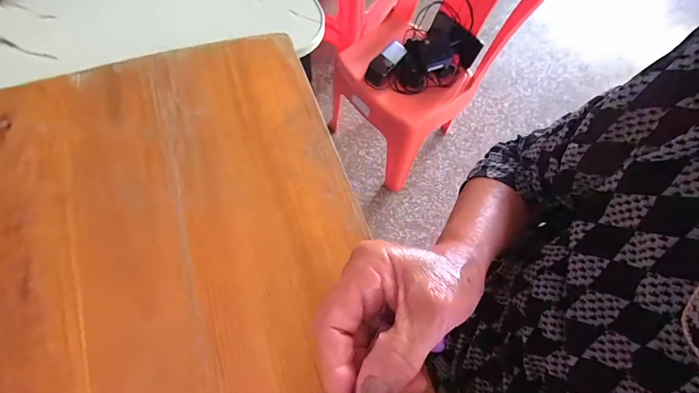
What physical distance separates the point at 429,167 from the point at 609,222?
95.2 cm

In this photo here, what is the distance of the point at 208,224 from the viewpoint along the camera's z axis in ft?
0.91

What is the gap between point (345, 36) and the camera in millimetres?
1209

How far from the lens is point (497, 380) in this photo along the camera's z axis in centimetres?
29.1

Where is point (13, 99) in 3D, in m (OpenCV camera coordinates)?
(-0.314, -0.091, 0.311)

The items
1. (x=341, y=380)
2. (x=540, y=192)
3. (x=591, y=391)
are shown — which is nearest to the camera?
(x=341, y=380)

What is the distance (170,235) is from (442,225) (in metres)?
0.94

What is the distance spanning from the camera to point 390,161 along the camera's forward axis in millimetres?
1011

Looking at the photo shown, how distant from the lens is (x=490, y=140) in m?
1.21

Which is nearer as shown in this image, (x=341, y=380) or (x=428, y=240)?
(x=341, y=380)

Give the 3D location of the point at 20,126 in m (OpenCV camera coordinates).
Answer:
(-0.300, -0.064, 0.304)

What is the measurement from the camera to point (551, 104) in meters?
1.28

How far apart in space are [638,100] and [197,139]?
0.33 meters

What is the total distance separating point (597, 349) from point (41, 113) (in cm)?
48.8

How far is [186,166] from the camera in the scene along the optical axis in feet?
0.97

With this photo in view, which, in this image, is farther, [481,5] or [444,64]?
[481,5]

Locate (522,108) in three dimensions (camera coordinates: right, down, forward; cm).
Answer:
(66.0, -33.6, 126.8)

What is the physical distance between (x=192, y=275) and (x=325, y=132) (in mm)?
172

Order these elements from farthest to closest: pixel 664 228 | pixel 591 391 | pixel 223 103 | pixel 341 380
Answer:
1. pixel 223 103
2. pixel 591 391
3. pixel 664 228
4. pixel 341 380

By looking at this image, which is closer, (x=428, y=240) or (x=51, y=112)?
(x=51, y=112)

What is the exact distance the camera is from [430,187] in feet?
3.69

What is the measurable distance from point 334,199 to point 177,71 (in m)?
0.21

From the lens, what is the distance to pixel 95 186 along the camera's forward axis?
0.29 meters
